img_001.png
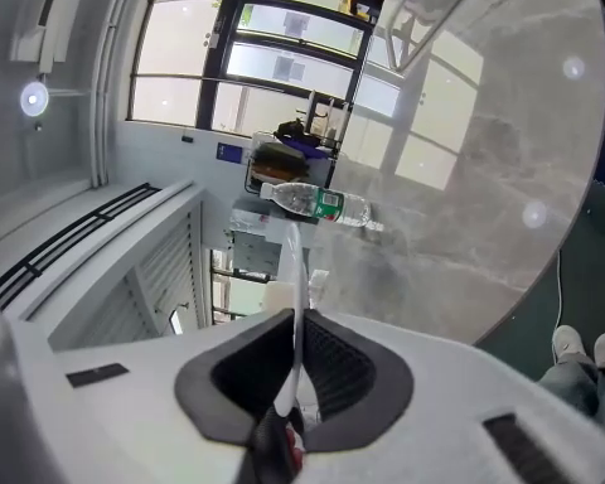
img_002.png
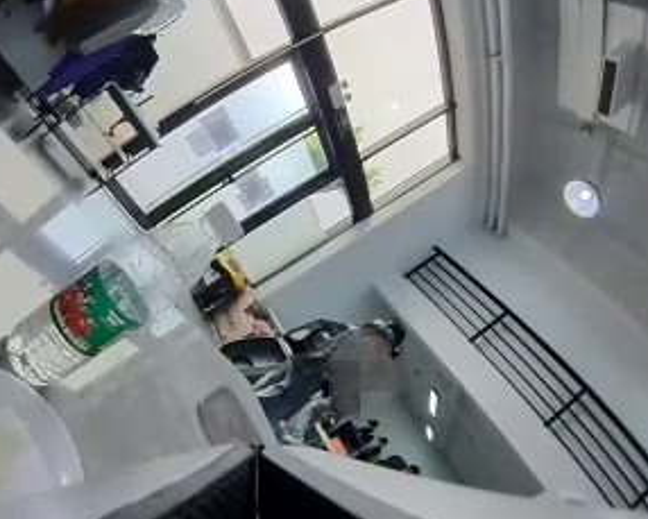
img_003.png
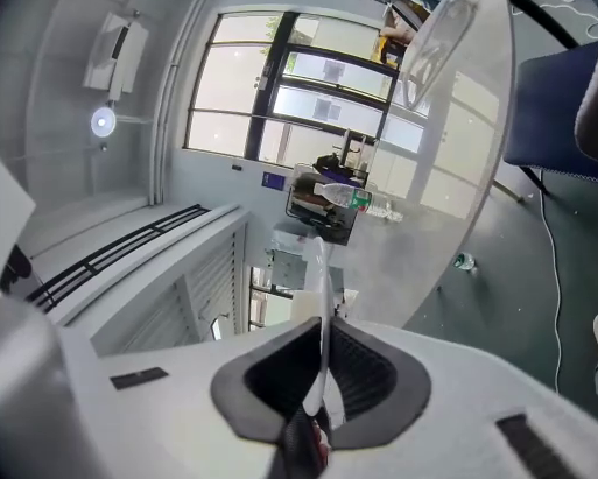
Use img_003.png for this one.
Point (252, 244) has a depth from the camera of 4.37 m.
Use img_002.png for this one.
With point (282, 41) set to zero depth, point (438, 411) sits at 2.74 m.
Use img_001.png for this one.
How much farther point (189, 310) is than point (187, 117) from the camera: 1.72 m.
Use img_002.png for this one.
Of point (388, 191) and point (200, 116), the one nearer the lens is point (200, 116).
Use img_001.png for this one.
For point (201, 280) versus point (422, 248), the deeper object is point (201, 280).
